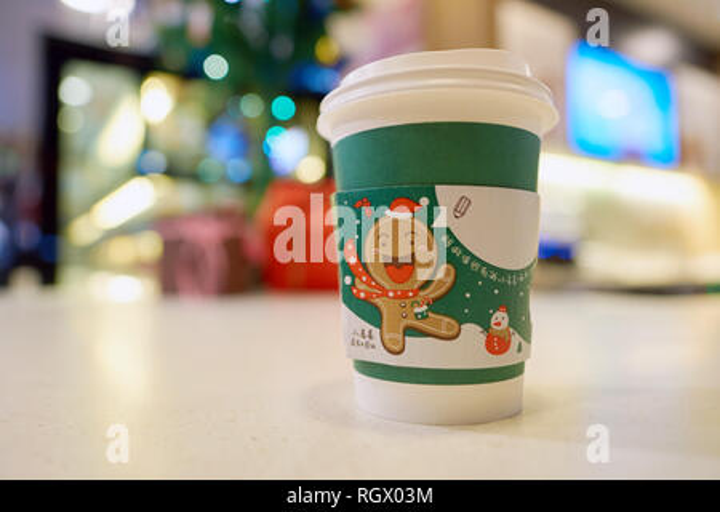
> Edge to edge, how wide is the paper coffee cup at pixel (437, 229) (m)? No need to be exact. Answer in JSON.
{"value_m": 0.08}
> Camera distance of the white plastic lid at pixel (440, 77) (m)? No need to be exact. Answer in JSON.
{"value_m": 0.27}
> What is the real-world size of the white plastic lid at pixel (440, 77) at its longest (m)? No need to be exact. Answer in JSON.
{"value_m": 0.08}
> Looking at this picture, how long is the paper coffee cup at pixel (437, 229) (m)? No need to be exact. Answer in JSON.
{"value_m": 0.14}
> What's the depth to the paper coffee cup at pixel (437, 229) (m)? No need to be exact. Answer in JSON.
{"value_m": 0.27}
